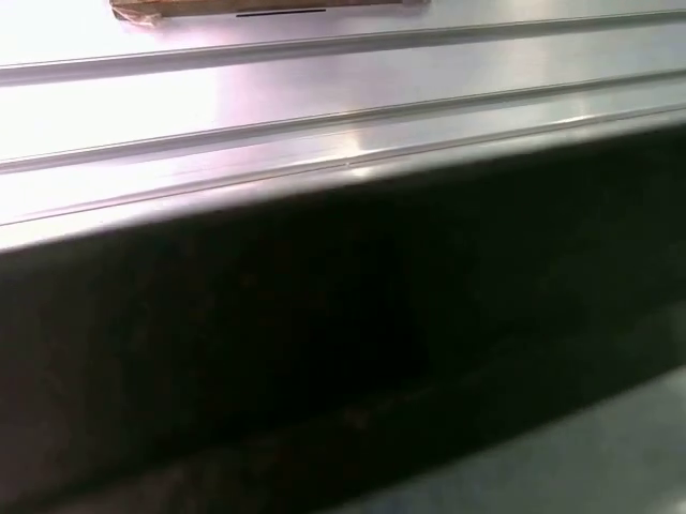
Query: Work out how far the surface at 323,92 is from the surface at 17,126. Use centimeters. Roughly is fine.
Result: About 13 centimeters.
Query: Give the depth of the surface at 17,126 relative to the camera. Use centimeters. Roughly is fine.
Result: The surface at 17,126 sits about 17 centimeters away.
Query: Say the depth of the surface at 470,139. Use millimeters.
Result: Looks like 219 millimeters.
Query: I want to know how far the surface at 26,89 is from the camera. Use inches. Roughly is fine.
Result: The surface at 26,89 sits about 7 inches away.
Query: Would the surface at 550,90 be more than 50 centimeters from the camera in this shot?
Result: nope
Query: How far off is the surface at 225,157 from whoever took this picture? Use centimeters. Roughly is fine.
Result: 19 centimeters or so.
